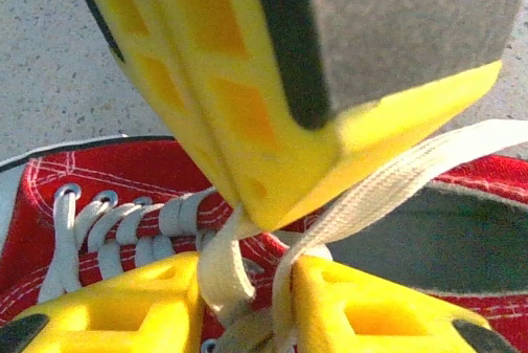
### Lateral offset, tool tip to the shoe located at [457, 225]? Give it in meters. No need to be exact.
right 0.07

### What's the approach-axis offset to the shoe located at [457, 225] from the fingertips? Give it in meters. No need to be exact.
0.04

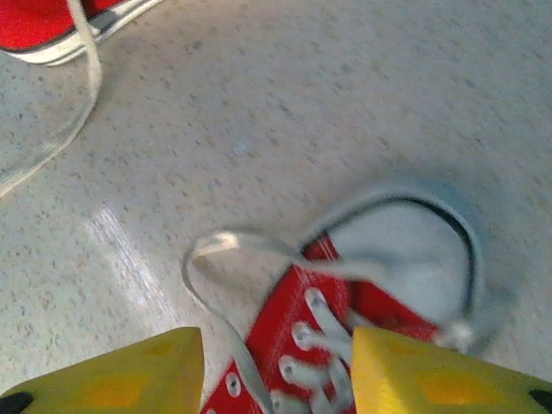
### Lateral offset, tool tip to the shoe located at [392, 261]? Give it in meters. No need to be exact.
right 0.05

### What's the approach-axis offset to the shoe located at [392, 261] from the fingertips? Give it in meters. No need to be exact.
0.08

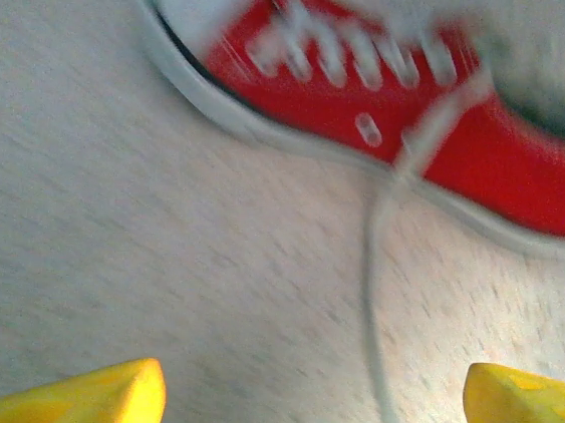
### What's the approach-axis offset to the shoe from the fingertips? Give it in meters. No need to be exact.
0.12

